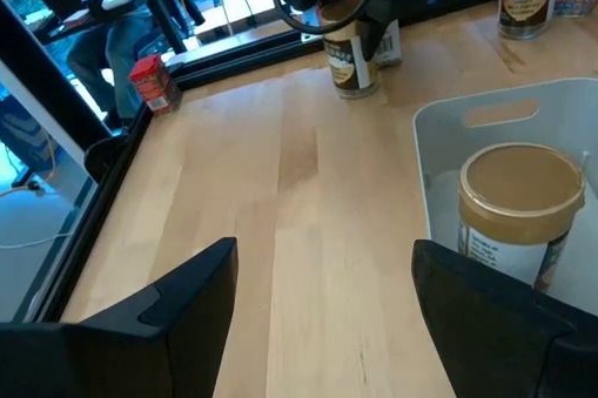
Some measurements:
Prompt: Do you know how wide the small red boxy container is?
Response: Approx. 5.4 centimetres.

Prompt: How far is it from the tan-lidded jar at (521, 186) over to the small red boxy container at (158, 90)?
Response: Approx. 55.1 centimetres.

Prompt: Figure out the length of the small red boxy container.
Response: Approx. 9.6 centimetres.

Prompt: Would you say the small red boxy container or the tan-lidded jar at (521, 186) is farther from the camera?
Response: The small red boxy container.

